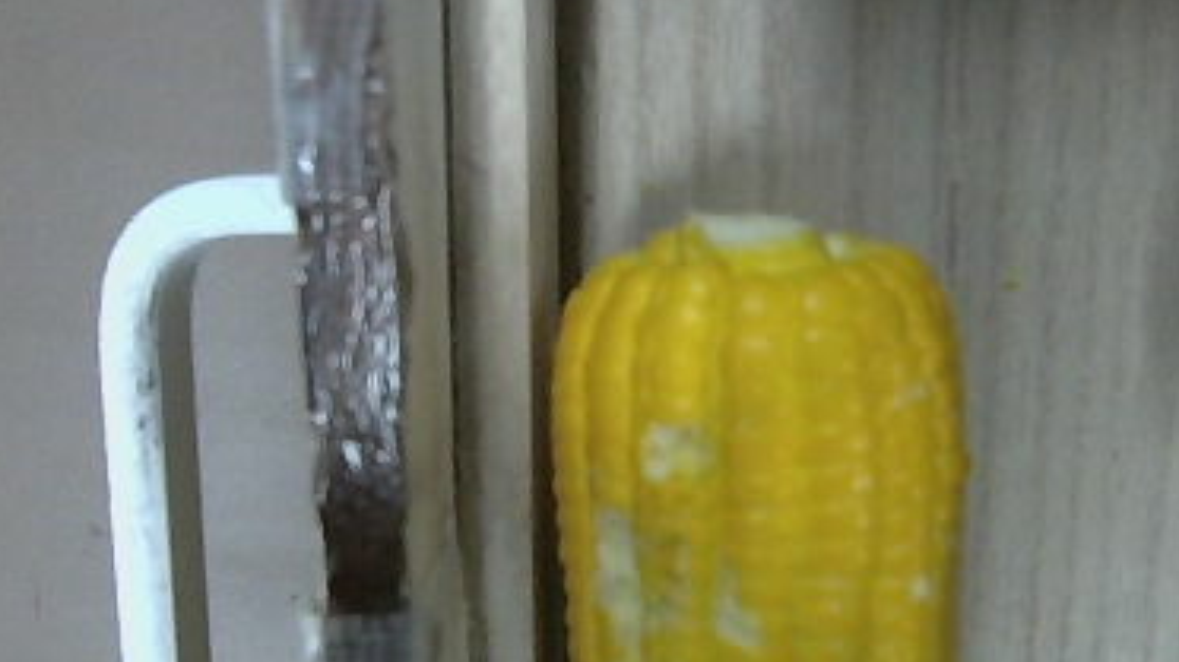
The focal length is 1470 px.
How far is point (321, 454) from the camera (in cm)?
14.5
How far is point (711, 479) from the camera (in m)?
0.170
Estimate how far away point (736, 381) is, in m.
0.168
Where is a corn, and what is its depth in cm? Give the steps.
Position in the image: (759, 372)
Edge pixels: (575, 658), (949, 658)
Size in pixels = 949 - 575 = 374 px
Actual size ~ 4.6 cm
Depth = focal length * actual size / size in pixels = 1470 * 4.6 / 374 = 18.1 cm
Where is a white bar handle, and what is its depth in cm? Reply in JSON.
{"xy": [153, 264], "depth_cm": 18.0}
